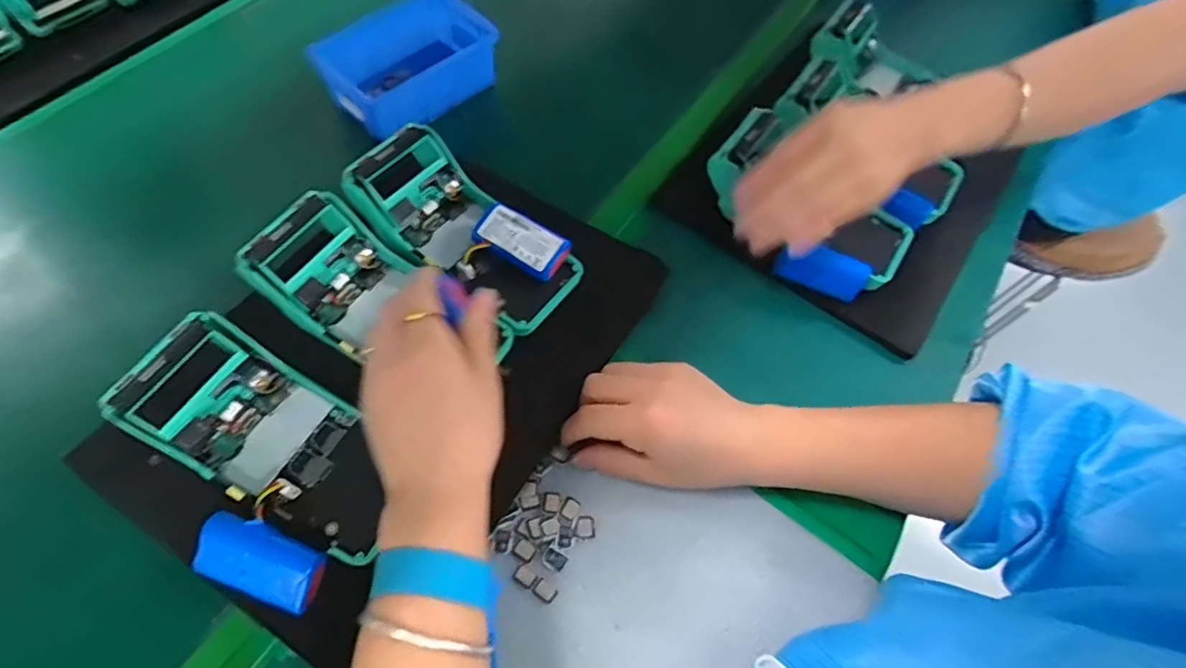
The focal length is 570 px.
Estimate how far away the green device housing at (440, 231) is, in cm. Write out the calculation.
Edges: (369, 150), (550, 313)
Actual size ≈ 17.5 cm
Size in pixels = √((550 - 369)² + (313 - 150)²) = 244 px
Depth = focal length · actual size / size in pixels = 570 · 17.5 / 244 = 40.9 cm
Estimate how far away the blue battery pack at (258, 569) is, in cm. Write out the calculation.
Edges: (199, 534), (318, 586)
Actual size ≈ 7.2 cm
Size in pixels = √((318 - 199)² + (586 - 534)²) = 130 px
Depth = focal length · actual size / size in pixels = 570 · 7.2 / 130 = 31.6 cm
